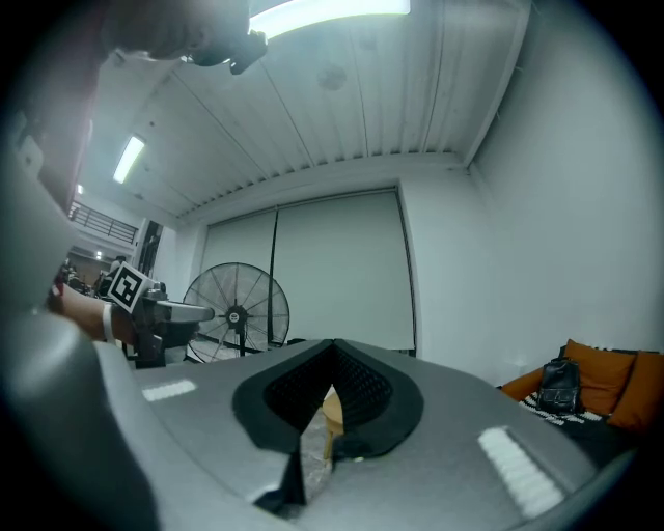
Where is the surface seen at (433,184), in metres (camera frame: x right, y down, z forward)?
(1.291, -1.004, 1.700)

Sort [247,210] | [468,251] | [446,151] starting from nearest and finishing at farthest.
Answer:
[468,251] < [446,151] < [247,210]

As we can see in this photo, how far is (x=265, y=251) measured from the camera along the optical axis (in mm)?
2275

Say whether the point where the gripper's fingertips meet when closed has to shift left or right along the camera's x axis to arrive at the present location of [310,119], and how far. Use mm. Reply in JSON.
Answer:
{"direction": "left", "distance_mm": 245}

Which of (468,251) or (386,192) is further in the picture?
(386,192)

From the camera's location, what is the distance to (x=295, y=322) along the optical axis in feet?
6.090

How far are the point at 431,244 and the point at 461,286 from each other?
1.791 feet

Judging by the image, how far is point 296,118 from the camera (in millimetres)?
1347

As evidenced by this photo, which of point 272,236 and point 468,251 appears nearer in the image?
point 468,251

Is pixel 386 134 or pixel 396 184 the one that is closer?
pixel 386 134

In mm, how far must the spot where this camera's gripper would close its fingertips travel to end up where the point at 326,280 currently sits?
1817

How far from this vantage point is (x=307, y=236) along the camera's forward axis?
2154 millimetres

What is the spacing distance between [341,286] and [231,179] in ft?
8.110

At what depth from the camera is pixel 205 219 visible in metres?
2.713

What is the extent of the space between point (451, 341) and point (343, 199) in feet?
7.196

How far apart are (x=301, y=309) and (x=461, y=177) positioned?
2776 mm

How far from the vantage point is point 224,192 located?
2434 millimetres

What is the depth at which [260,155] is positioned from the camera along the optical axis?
1800mm

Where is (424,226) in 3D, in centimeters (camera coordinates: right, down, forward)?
(102.6, -39.3, 158.6)

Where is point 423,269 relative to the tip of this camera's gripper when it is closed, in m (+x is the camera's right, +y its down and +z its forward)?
(0.934, 0.025, 1.364)

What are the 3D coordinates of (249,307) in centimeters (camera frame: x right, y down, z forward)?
(-60.2, 33.0, 102.0)

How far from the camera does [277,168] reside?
2.083m

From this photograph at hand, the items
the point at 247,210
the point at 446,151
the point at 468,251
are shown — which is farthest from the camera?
the point at 247,210

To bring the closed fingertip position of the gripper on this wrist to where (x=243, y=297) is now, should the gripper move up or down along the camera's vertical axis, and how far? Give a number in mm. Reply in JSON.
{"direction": "down", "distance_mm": 208}

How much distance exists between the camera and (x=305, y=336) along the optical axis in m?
1.776

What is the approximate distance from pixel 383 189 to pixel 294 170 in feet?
4.464

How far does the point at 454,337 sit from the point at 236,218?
3.756 meters
